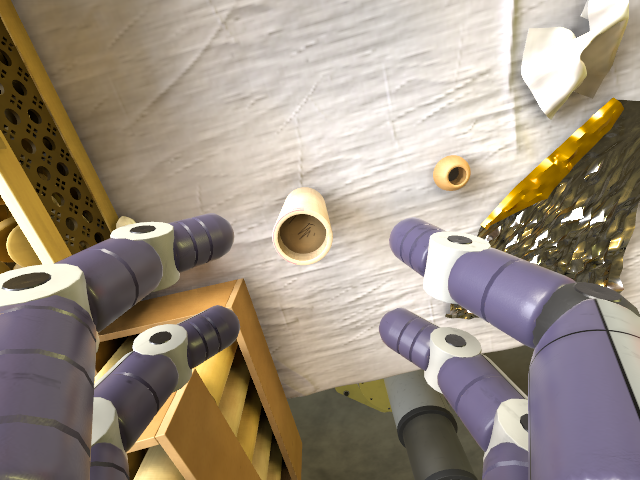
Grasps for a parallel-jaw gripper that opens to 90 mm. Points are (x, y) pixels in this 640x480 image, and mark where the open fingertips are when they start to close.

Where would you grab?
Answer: [[434, 197], [462, 145]]

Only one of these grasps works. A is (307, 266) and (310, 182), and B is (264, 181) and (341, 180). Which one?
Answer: A

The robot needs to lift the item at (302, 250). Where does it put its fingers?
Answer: [[264, 222], [342, 229]]

